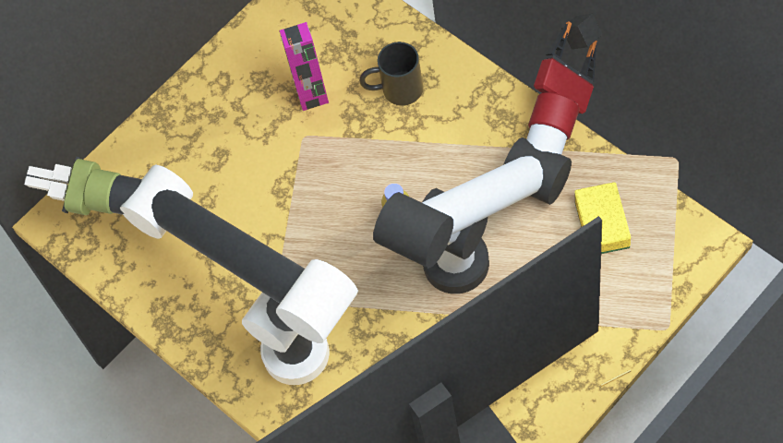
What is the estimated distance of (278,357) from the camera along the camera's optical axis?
2.553 m

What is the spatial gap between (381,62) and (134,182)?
0.476 meters

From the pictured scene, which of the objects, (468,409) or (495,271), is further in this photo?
(495,271)

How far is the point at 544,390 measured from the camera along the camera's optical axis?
2.532 meters

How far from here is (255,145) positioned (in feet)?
9.153

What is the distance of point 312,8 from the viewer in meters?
2.909

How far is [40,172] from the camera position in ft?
8.666

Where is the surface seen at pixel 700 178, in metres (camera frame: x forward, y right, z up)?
(3.257, 0.623, 0.087)

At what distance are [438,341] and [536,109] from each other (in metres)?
0.655

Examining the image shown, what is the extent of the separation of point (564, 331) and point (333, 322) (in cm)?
36.3

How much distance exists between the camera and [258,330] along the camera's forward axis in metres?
2.433

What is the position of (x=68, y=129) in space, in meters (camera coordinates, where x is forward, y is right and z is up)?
(2.724, -0.544, 0.155)

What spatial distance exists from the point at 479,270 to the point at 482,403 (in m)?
0.259

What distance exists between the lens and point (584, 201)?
103.68 inches

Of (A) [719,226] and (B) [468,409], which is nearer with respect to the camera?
(B) [468,409]

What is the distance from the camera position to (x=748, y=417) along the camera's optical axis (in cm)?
234.6

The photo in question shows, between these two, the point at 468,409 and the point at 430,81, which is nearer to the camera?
the point at 468,409
